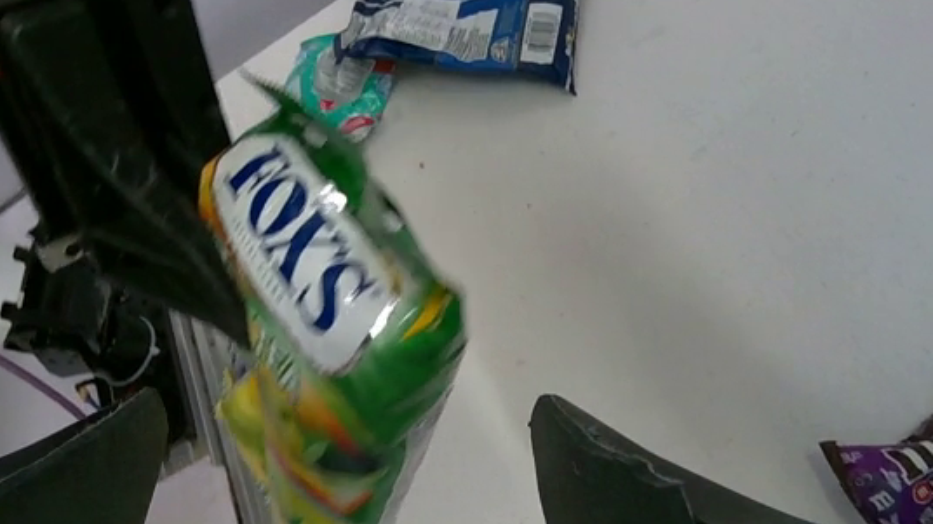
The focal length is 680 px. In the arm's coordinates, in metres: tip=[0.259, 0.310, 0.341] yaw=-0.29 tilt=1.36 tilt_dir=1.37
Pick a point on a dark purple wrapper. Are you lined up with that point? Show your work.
Dark purple wrapper: at (885, 479)
Spot straight below the gripper: (383, 434)
Error right in the image ≈ 0.166 m
Error up in the image ≈ 0.034 m, after correcting for the viewing angle (in raw pixels, the point is below the landing spot)
Image right, in the arm's axes = (cos(yaw), sin(yaw)) = (cos(-0.29), sin(-0.29)) = (0.958, -0.286)
Image up, in the arm's axes = (-sin(yaw), cos(yaw)) = (0.286, 0.958)
Move = error right × image right + error up × image up = 0.166 × (0.958, -0.286) + 0.034 × (0.286, 0.958) = (0.169, -0.015) m
New position = tip + move = (0.259, 0.310) + (0.169, -0.015) = (0.428, 0.295) m
Length of the move = √(0.169² + (-0.015)²) = 0.170 m
Lined up (within 0.02 m)? 0.170 ≥ 0.02, so no
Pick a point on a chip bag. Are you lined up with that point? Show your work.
Chip bag: at (354, 322)
Spot straight below the gripper: (383, 434)
Error right in the image ≈ 0.001 m
Error up in the image ≈ 0.022 m
Image right, in the arm's axes = (cos(yaw), sin(yaw)) = (cos(-0.29), sin(-0.29)) = (0.958, -0.286)
Image up, in the arm's axes = (-sin(yaw), cos(yaw)) = (0.286, 0.958)
Move = error right × image right + error up × image up = 0.001 × (0.958, -0.286) + 0.022 × (0.286, 0.958) = (0.007, 0.021) m
New position = tip + move = (0.259, 0.310) + (0.007, 0.021) = (0.266, 0.331) m
Length of the move = √(0.007² + 0.021²) = 0.022 m
Lined up (within 0.02 m)? 0.022 ≥ 0.02, so no
